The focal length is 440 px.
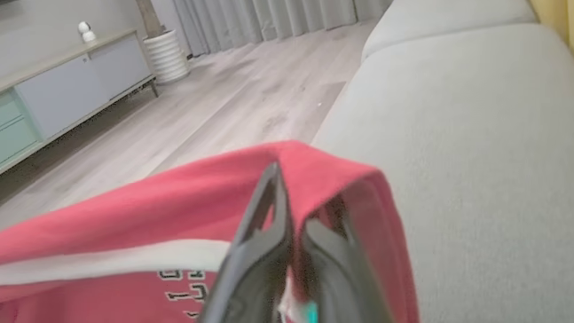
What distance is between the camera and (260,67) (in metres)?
3.10

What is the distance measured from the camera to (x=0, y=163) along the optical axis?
7.007 ft

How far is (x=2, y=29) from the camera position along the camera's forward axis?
99.65 inches

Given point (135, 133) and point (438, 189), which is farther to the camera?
point (135, 133)

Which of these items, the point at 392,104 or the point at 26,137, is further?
the point at 26,137

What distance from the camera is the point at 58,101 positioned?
242.4cm

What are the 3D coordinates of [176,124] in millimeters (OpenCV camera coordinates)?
(-633, -212, 2491)

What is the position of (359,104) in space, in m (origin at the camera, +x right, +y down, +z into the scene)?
(0.173, -0.137, 1.034)

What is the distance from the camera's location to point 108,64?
108.78 inches

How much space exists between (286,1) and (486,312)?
357.1 cm

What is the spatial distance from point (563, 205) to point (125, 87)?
279.3 centimetres

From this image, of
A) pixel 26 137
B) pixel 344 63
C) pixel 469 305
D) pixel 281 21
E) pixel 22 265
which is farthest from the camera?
pixel 281 21

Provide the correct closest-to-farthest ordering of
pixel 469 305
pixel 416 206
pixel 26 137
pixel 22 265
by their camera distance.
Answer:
pixel 22 265, pixel 469 305, pixel 416 206, pixel 26 137

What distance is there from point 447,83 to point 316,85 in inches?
58.00

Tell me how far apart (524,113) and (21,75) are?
2.37 metres

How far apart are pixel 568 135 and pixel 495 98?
0.19 meters

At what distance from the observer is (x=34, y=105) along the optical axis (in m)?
2.28

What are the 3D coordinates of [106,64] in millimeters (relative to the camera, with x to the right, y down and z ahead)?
(-1143, -617, 2749)

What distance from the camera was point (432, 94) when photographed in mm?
940

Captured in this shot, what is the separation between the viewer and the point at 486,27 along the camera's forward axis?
1313 mm

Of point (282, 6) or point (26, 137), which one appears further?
point (282, 6)

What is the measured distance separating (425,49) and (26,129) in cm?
203.1

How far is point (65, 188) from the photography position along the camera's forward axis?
2.09 meters
